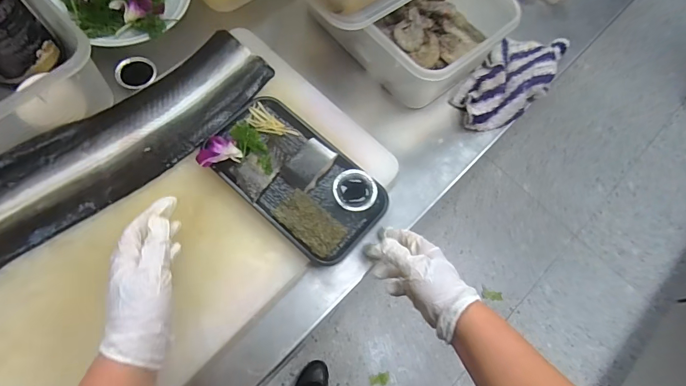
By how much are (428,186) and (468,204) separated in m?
0.957

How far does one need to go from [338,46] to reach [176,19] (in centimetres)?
24.8

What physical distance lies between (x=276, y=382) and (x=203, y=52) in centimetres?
98.1

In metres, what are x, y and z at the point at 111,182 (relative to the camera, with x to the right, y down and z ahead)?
(-0.289, -0.014, 0.492)

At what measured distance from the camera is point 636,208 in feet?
4.871

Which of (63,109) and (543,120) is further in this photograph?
(543,120)

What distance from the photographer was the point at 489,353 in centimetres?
35.3

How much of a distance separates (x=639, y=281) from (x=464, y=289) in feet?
4.573

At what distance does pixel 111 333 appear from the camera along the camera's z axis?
0.338 meters

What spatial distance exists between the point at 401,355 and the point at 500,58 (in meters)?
0.950

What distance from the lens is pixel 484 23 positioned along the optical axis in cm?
61.1

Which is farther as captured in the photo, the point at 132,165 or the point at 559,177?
the point at 559,177

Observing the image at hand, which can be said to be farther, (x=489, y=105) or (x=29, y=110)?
(x=489, y=105)

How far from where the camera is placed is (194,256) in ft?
1.571

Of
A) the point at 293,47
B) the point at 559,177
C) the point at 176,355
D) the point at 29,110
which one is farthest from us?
the point at 559,177

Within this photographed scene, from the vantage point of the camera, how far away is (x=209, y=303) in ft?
1.519

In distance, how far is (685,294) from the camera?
51.85 inches

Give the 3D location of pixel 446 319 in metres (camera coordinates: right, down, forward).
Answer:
(0.102, 0.125, 0.378)

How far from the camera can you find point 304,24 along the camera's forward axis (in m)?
0.654

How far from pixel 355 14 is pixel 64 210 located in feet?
1.424

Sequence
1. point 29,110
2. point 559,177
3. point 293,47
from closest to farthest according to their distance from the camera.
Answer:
1. point 29,110
2. point 293,47
3. point 559,177

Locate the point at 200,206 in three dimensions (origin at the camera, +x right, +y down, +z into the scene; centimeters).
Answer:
(-18.2, 1.7, 50.0)

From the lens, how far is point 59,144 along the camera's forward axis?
19.46 inches
